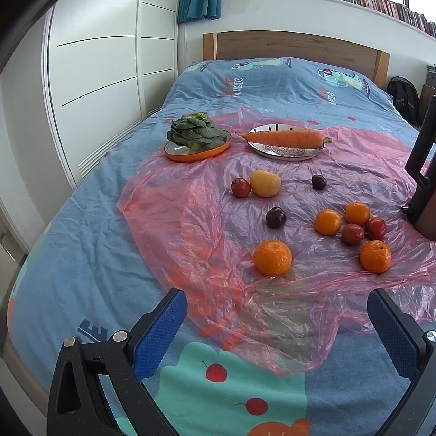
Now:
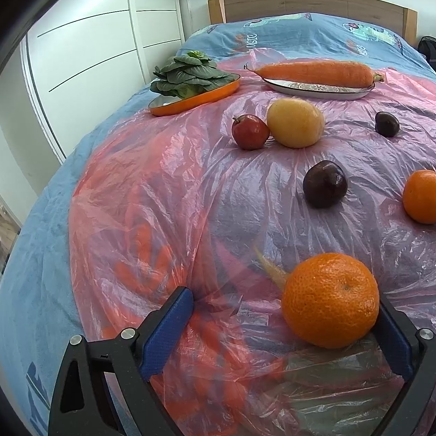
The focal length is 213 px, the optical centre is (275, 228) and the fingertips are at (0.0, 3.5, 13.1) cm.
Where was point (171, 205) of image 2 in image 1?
[205, 222]
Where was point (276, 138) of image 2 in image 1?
[254, 191]
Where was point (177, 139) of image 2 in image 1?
[201, 189]
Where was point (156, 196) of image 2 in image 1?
[197, 217]
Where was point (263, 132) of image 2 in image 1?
[248, 188]
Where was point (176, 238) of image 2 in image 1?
[209, 236]
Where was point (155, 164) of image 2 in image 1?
[192, 202]
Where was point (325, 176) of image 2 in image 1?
[275, 214]
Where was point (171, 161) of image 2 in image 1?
[202, 202]
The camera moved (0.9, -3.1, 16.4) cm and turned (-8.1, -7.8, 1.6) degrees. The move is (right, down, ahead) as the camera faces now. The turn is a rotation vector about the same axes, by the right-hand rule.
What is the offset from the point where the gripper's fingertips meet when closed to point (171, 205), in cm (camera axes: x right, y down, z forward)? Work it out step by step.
Match in image 1: (205, 222)
Lens distortion: noticeable, but triangulation still works here
Corrected for the turn = (205, 222) rotated by (8.1, 7.8, -1.6) degrees = (235, 194)
Shift in x = 235 - 171 = 64 px
Pixels from centre = 235 - 275 = -40 px
Depth = (focal length × move right - pixels from centre × move ahead) / shift = (213 × 0.9 - (-40) × 16.4) / 64 = (191.7 - (-656)) / 64 = 847.7 / 64 = 13.2 cm
Right of the camera ≈ -7.1 cm
Down from the camera ≈ -1.6 cm
From the fingertips = (right, down, depth) - fingertips = (-7.1, -1.6, 13.2) - (0.0, 3.5, 13.1) = (-7.1, -5.1, 0.1) cm
Between the fingers? no
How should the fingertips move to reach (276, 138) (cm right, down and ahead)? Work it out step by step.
Match in image 1: (254, 191)
Lens distortion: too large to triangulate
Estimated depth ≈ 17.7 cm
Right of the camera ≈ 0.1 cm
Down from the camera ≈ -8.0 cm
From the fingertips = (right, down, depth) - fingertips = (0.1, -8.0, 17.7) - (0.0, 3.5, 13.1) = (0.1, -11.5, 4.6) cm
Between the fingers? no
